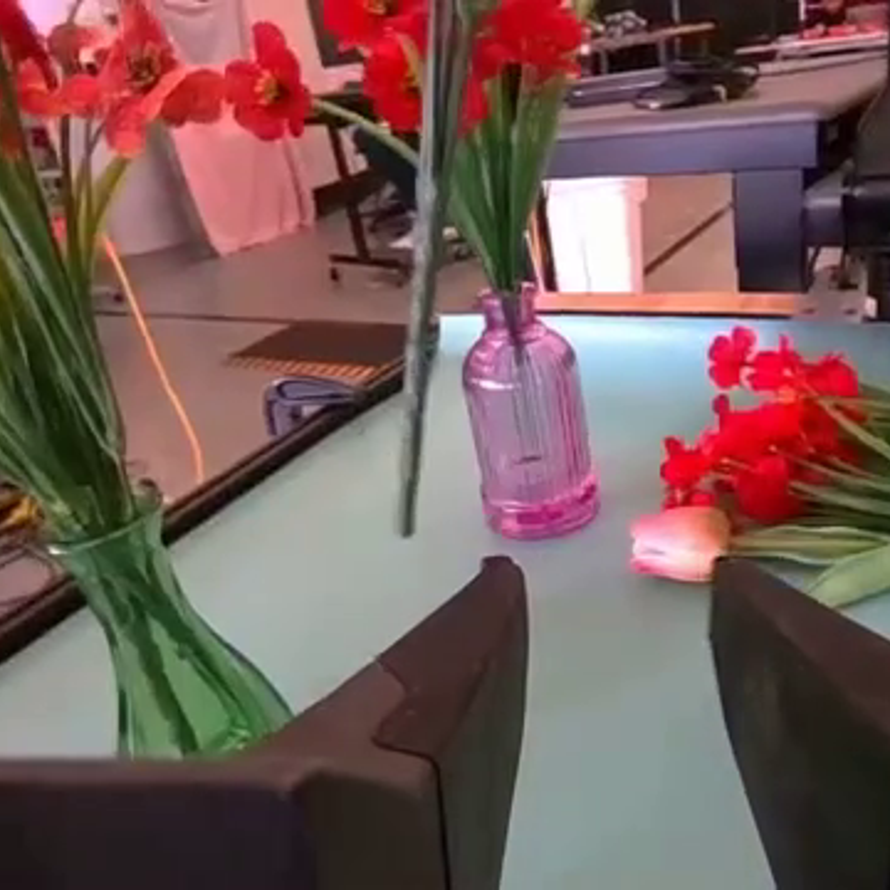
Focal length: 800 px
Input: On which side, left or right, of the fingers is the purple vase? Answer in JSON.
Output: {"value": "left"}
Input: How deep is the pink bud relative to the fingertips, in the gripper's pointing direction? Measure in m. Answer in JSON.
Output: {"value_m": 0.232}
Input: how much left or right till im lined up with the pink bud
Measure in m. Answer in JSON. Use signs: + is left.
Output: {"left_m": -0.048}
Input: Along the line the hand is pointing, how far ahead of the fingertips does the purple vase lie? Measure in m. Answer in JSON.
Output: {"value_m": 0.288}
